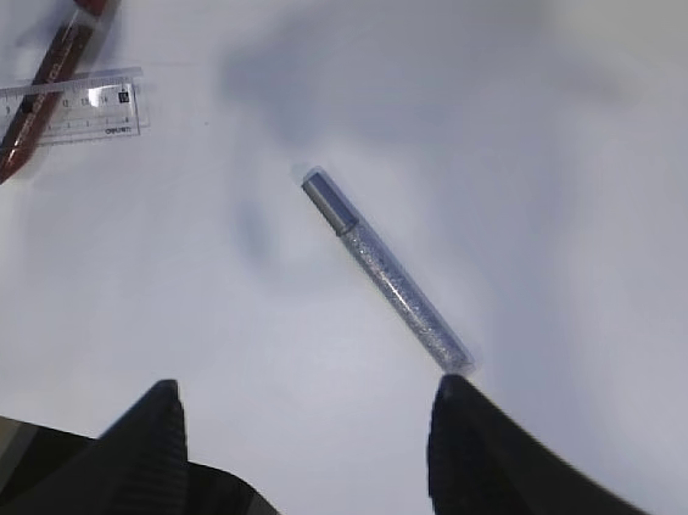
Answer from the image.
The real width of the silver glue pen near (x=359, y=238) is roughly 1.6 cm.
